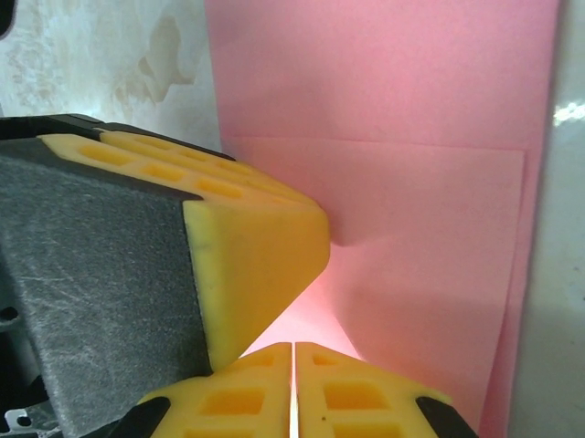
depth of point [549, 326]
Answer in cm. 6.3 centimetres
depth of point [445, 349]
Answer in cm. 7.9 centimetres
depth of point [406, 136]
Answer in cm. 7.4 centimetres
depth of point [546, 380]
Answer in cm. 6.6 centimetres
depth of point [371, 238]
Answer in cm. 8.7 centimetres
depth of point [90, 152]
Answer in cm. 7.2 centimetres
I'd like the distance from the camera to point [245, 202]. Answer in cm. 7.4 centimetres
